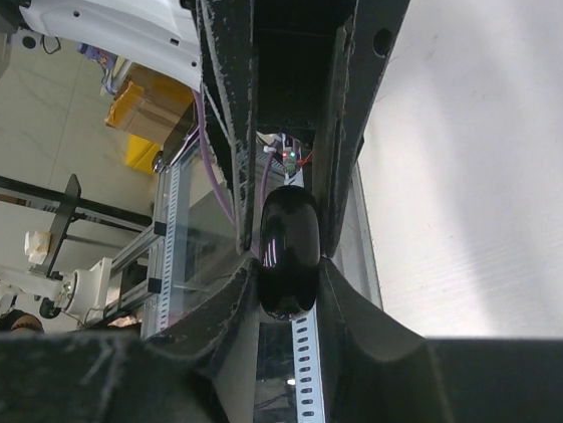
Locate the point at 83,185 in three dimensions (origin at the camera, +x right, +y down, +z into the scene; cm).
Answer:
(-133.4, -17.6, 266.7)

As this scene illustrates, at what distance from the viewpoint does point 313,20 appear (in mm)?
158

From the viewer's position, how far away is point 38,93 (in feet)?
8.767

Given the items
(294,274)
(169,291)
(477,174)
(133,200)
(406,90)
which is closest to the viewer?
(294,274)

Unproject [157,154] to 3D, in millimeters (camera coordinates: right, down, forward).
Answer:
(-304, -140, 967)

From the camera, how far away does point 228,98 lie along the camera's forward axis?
14.0 cm

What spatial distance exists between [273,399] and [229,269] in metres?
0.219

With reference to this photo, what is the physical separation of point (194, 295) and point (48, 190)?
2245 millimetres

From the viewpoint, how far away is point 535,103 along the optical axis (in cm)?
30.8

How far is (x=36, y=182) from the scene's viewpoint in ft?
8.183

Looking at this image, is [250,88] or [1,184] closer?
[250,88]

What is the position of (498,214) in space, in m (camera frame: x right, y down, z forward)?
(0.174, 0.002, 0.306)

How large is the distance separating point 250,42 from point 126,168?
298.0 centimetres

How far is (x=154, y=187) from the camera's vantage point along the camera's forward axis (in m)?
2.961

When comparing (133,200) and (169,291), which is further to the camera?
(133,200)

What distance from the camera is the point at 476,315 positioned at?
29.9cm

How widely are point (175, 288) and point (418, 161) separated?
20.64 inches

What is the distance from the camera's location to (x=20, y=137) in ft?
8.274

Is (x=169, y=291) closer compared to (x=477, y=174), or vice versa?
(x=477, y=174)

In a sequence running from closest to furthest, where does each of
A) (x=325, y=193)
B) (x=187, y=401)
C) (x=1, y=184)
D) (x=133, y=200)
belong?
(x=187, y=401)
(x=325, y=193)
(x=1, y=184)
(x=133, y=200)

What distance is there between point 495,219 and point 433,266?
6.5 cm

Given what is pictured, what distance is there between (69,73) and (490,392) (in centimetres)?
335.8

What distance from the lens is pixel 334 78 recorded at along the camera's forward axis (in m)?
0.146
